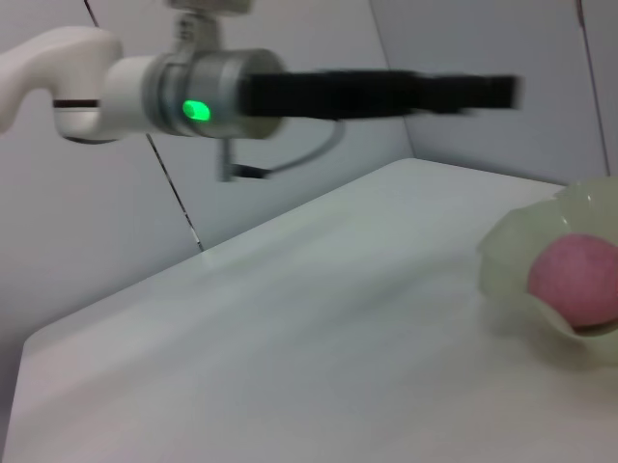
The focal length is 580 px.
<question>What's the distance from my viewpoint to the spot at (265, 422)?</question>
<answer>42.4 cm</answer>
<question>Measure the spot at (438, 320) to the plate at pixel (506, 256), straight line.</question>
<answer>7.5 cm</answer>
<question>Estimate the distance between the camera and the spot at (438, 320).</question>
<answer>46.8 cm</answer>
<question>the depth at the plate at pixel (506, 256)?</question>
<answer>43.7 cm</answer>
<question>Length of the straight line joining the spot at (265, 422) and the spot at (435, 245)?</question>
<answer>26.1 cm</answer>
<question>If you stretched a string from the spot at (480, 408) straight to the peach at pixel (578, 280), how long would it be?</question>
<answer>10.1 cm</answer>
